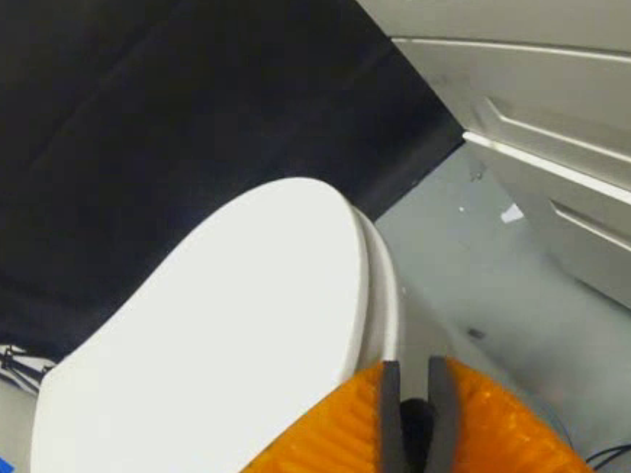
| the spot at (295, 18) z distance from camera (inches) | 31.7 |
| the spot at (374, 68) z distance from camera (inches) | 36.5 |
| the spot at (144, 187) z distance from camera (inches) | 37.4 |
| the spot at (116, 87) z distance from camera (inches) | 31.3 |
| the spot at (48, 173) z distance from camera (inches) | 33.6 |
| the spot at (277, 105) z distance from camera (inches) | 36.2 |
